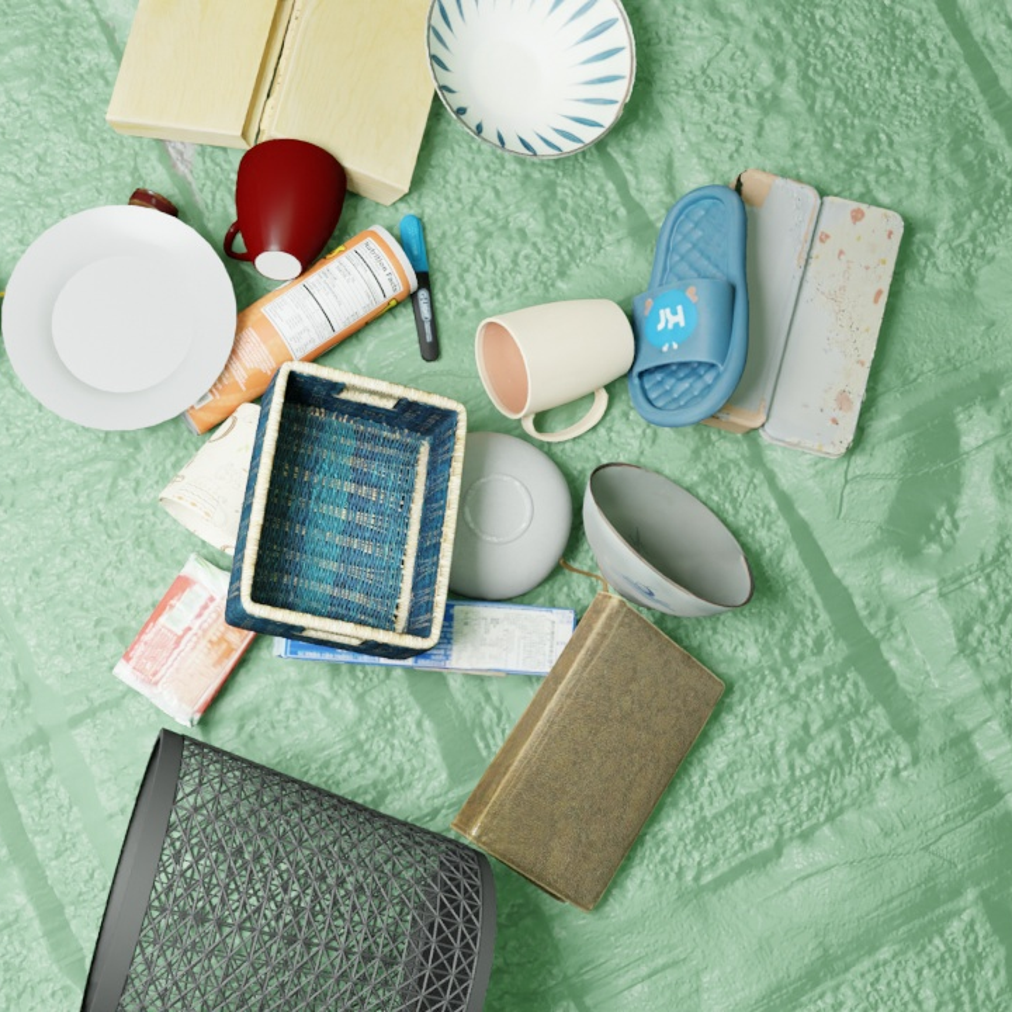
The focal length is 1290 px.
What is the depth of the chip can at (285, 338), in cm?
101.4
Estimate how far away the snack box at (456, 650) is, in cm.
98.3
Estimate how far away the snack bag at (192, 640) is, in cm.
99.2
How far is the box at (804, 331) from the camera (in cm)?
105.9
